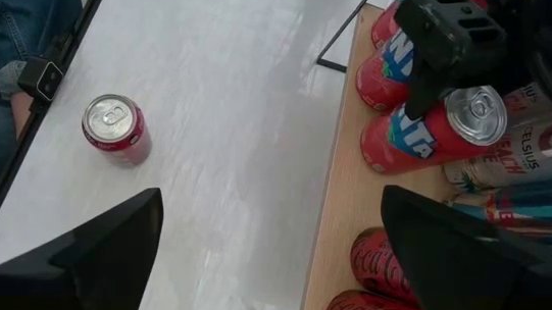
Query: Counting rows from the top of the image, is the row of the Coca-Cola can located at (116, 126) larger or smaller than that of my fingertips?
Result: smaller
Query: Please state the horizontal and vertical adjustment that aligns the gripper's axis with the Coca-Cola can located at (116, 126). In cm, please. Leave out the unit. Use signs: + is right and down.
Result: [-14.5, 4.6]
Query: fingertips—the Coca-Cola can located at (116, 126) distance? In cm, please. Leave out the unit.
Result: 29.1
